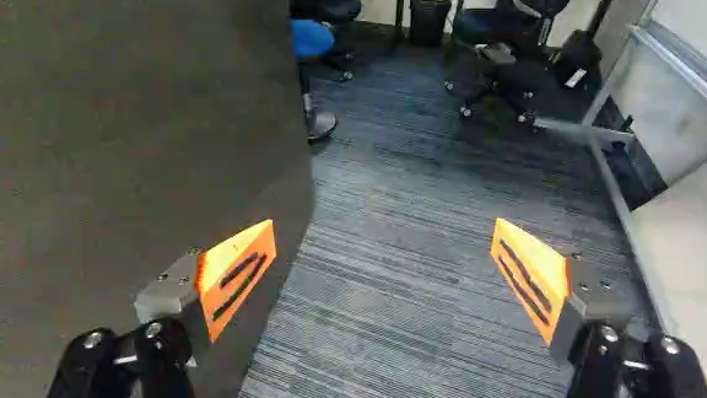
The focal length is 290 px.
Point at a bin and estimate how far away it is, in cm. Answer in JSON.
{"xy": [430, 19], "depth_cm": 267.2}
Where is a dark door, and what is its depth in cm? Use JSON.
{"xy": [120, 124], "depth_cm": 36.9}
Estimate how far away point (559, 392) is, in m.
0.830
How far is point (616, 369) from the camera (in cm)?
9.3
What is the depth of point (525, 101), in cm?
207.9
